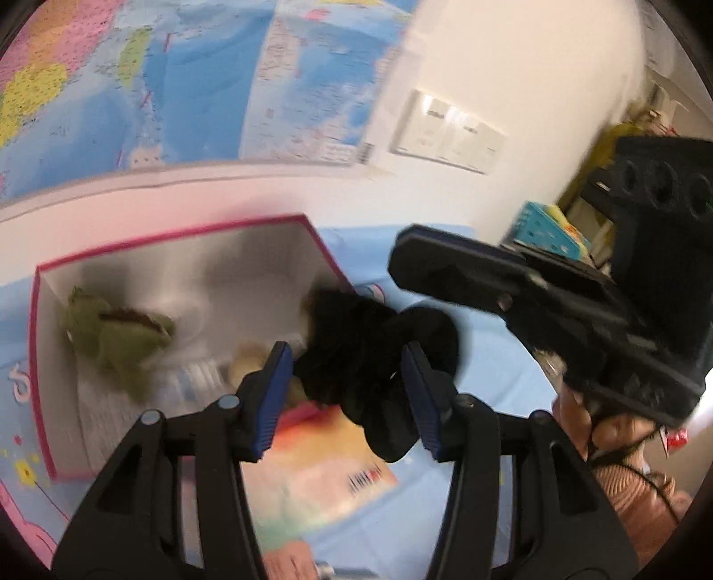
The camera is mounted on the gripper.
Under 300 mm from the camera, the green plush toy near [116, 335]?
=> yes
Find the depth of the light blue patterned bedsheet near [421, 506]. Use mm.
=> 206 mm
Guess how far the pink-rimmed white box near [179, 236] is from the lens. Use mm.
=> 208 mm
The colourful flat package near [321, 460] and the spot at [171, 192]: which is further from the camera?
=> the spot at [171, 192]
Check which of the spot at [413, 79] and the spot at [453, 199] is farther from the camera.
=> the spot at [453, 199]
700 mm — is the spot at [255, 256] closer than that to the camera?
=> yes
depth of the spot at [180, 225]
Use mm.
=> 244 mm
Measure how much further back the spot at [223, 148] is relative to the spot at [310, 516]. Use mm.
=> 70 mm
